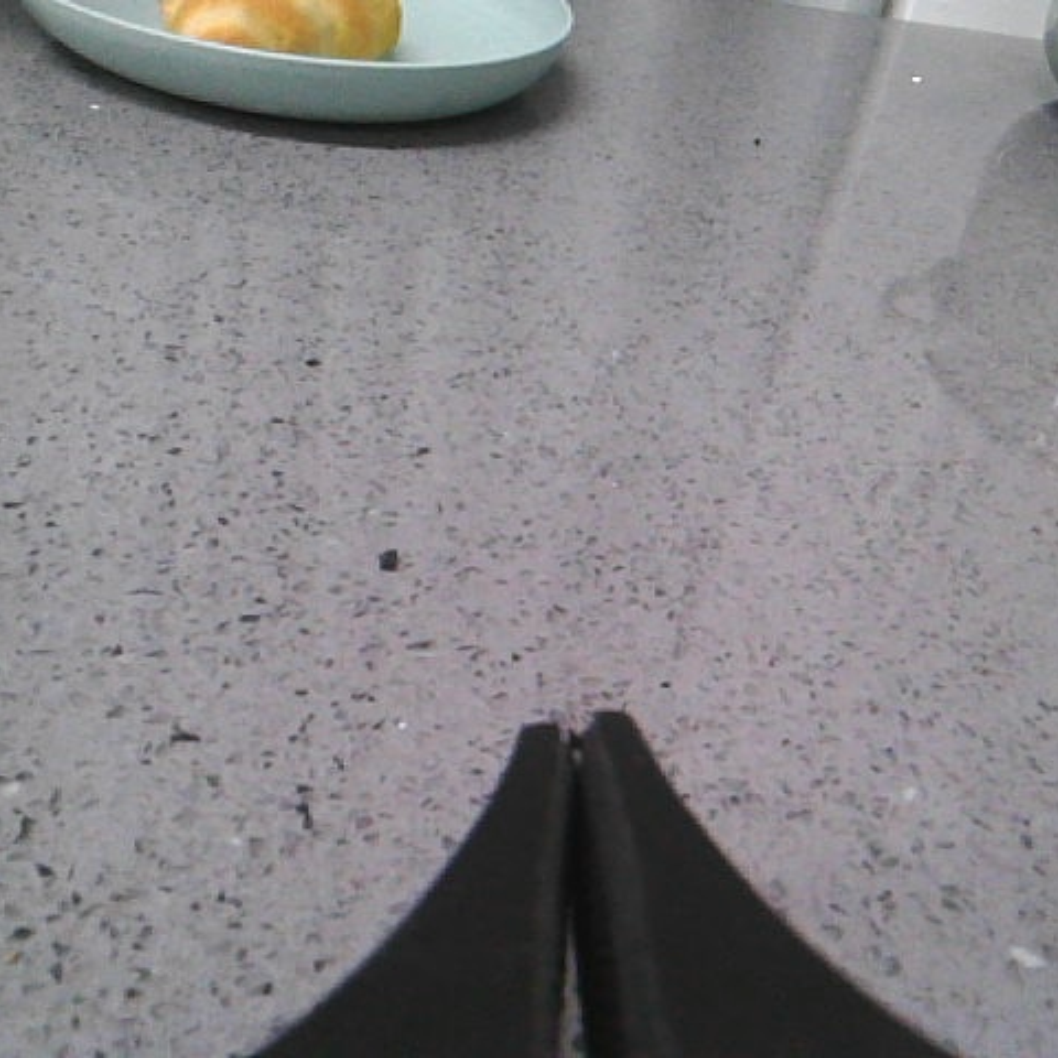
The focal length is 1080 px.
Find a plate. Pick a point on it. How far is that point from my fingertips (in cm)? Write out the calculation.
Where the fingertips would meet: at (592, 799), depth ≈ 11.7 cm
Plate: at (437, 65), depth ≈ 35.1 cm
Forward = object depth - fingertip depth = 35.1 - 11.7 = 23.4 cm
Right of the fingertips ≈ -4.9 cm
Down from the fingertips ≈ -17.4 cm
Distance = sqrt(forward^2 + right^2 + down^2) = sqrt(23.4^2 + (-4.9)^2 + (-17.4)^2) = 29.6 cm
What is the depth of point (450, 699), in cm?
17.4
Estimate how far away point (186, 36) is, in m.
0.342
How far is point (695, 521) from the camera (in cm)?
22.2
